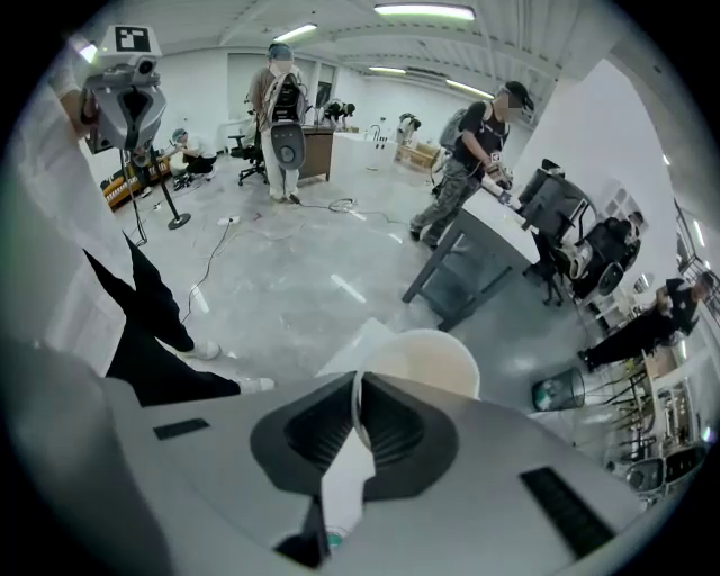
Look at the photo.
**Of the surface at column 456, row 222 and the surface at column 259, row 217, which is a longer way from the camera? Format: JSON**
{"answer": "surface at column 259, row 217"}

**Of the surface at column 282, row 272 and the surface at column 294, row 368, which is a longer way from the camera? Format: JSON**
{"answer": "surface at column 282, row 272"}

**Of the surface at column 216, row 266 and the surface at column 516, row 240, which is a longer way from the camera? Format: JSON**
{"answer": "surface at column 216, row 266"}

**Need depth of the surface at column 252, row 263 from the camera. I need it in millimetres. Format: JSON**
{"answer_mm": 1155}

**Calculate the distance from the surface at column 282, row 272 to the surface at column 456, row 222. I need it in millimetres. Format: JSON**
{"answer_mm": 1126}

